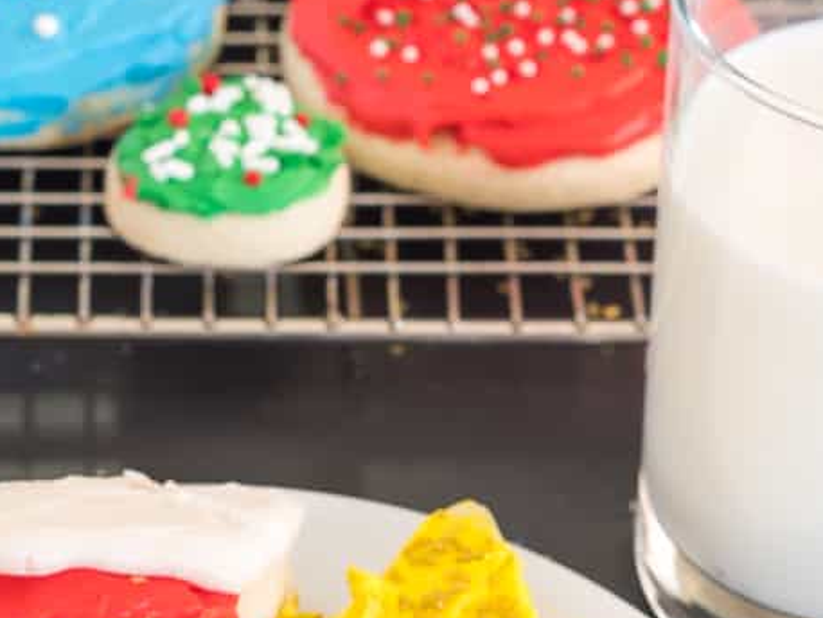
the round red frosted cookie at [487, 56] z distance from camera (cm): 66
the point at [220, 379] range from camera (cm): 63
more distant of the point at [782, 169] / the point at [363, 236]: point at [363, 236]
